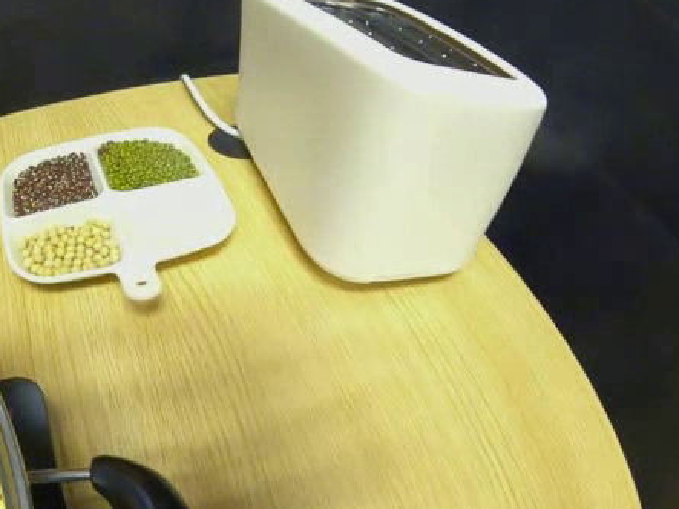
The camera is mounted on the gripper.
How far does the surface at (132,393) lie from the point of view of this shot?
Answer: Approximately 237 millimetres.
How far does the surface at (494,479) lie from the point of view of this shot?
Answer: Approximately 266 millimetres.
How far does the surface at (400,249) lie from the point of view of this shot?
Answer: Approximately 310 millimetres.
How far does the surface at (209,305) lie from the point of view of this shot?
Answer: Approximately 292 millimetres.
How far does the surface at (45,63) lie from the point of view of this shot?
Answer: Approximately 400 millimetres.
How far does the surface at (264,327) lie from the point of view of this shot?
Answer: Approximately 292 millimetres.
